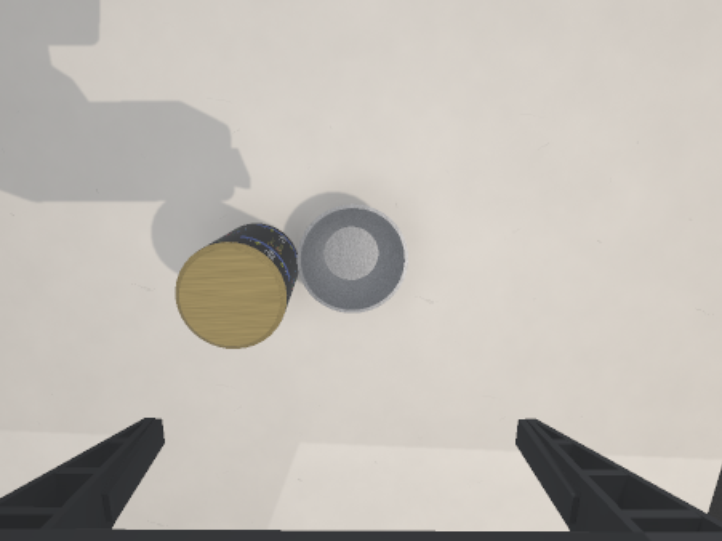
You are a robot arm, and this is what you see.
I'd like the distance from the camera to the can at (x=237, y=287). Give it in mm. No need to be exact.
267
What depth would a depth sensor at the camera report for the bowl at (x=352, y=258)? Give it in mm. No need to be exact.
376
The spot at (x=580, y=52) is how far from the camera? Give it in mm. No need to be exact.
352
